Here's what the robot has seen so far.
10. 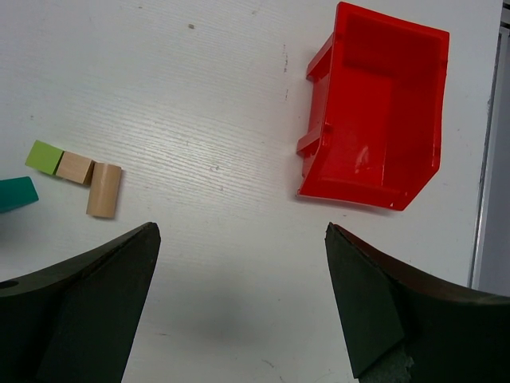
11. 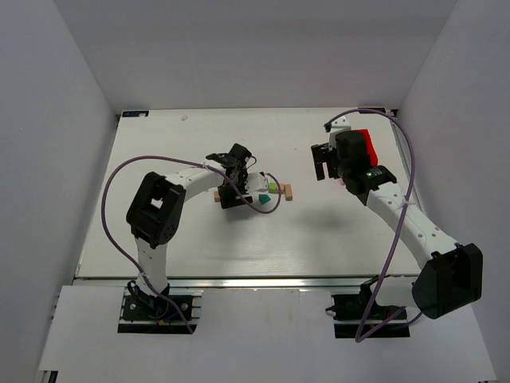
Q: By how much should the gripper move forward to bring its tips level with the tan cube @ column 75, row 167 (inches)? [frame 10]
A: 4.6 inches
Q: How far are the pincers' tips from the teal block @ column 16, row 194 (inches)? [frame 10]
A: 10.2 inches
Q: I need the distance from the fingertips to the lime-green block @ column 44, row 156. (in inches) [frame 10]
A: 9.2 inches
